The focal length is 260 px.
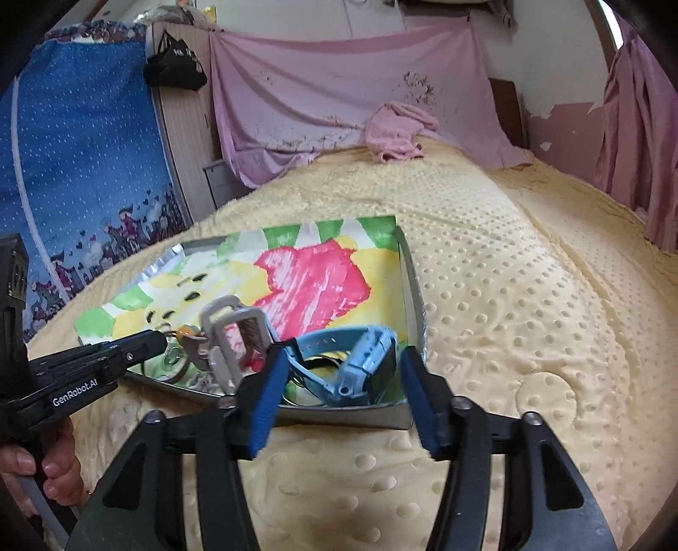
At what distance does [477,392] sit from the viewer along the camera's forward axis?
14.0 centimetres

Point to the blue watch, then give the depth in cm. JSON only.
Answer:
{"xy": [359, 360], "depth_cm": 12.8}

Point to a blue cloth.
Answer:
(84, 170)

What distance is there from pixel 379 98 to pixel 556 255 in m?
1.321

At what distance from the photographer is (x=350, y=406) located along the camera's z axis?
0.392 ft

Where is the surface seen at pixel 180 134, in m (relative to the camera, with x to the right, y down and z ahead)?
(-0.864, -0.820, 1.035)

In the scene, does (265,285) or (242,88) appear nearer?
(265,285)

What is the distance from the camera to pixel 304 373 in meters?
0.137

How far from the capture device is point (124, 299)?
0.845 feet

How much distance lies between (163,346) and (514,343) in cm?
26.8

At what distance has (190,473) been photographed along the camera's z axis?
0.347 ft

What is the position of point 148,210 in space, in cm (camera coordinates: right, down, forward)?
(-81.8, -32.6, 85.7)

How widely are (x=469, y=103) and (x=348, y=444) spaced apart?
5.429ft

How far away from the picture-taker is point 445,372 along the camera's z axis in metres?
0.160

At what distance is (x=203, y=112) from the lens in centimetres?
114.1

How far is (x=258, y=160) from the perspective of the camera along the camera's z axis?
117.1 centimetres

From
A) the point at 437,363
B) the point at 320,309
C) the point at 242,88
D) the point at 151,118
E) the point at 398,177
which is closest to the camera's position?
the point at 437,363

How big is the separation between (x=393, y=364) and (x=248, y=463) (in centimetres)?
10.1

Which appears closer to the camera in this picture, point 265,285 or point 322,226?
point 265,285
